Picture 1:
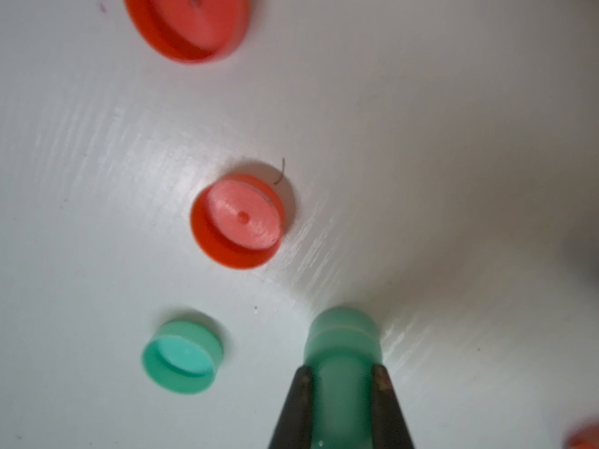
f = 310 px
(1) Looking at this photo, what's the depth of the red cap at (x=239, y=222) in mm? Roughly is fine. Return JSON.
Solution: {"answer_mm": 96}
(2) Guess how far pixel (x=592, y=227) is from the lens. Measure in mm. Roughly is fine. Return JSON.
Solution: {"answer_mm": 82}
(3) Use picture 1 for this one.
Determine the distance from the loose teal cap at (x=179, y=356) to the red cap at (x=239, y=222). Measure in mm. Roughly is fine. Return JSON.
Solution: {"answer_mm": 59}
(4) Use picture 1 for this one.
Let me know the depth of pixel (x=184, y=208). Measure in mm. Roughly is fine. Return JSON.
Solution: {"answer_mm": 98}
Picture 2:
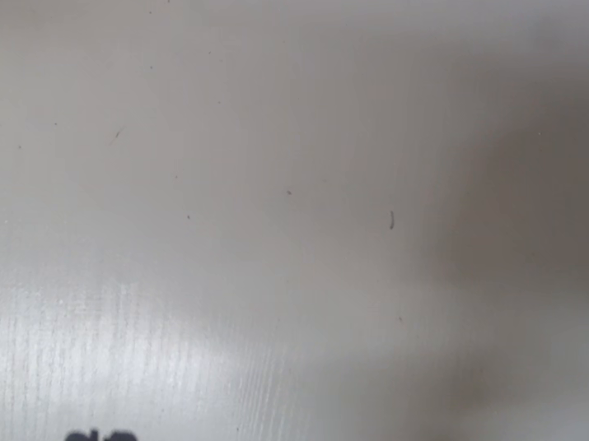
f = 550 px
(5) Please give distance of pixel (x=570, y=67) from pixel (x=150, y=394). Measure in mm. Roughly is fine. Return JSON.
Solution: {"answer_mm": 246}
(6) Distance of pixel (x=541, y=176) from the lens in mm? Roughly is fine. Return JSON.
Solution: {"answer_mm": 327}
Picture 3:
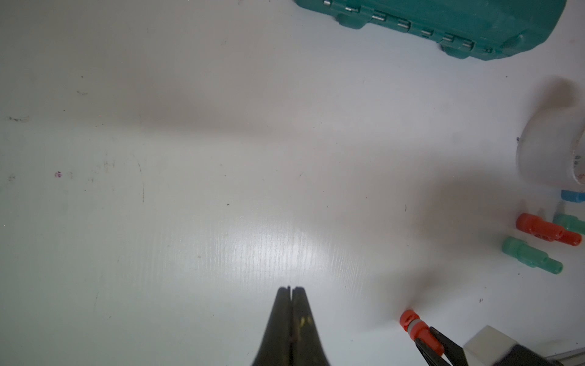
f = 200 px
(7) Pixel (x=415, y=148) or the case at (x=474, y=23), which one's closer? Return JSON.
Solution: {"answer": "case at (x=474, y=23)"}
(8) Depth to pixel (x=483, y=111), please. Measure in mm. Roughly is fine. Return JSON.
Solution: {"answer_mm": 245}
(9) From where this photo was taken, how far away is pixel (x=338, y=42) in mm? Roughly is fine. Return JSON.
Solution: {"answer_mm": 190}
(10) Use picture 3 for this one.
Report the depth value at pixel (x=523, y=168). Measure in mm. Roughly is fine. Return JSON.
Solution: {"answer_mm": 271}
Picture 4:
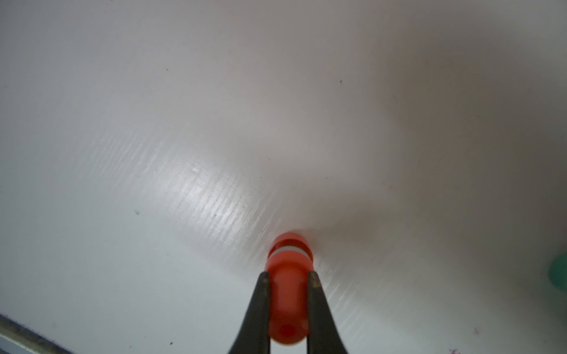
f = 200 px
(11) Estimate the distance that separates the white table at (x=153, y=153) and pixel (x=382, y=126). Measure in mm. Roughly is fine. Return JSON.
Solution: {"answer_mm": 128}
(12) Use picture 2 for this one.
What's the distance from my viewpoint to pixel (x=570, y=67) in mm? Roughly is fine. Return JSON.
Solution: {"answer_mm": 318}
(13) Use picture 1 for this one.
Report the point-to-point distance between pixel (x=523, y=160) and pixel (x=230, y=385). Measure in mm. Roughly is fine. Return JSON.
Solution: {"answer_mm": 126}
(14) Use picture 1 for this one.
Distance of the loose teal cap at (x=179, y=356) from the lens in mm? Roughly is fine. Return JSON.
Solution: {"answer_mm": 122}
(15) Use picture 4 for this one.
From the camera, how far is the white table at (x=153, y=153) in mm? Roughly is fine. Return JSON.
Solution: {"answer_mm": 108}
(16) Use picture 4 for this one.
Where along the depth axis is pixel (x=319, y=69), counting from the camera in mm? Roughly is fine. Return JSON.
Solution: {"answer_mm": 107}
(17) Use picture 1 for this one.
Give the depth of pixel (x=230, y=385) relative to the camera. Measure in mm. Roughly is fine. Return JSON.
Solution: {"answer_mm": 127}
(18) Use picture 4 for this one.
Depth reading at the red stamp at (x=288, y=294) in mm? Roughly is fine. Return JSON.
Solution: {"answer_mm": 78}
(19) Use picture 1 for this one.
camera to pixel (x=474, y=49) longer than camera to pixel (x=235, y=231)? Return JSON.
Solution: {"answer": false}
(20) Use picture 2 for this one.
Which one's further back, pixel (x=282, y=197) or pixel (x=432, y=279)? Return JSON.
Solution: {"answer": "pixel (x=432, y=279)"}
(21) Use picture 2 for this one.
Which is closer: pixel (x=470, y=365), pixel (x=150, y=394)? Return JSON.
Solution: {"answer": "pixel (x=150, y=394)"}
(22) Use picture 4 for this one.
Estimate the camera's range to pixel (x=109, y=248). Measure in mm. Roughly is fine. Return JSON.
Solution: {"answer_mm": 114}
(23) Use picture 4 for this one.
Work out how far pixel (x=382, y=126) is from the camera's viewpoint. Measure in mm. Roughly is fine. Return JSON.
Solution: {"answer_mm": 113}
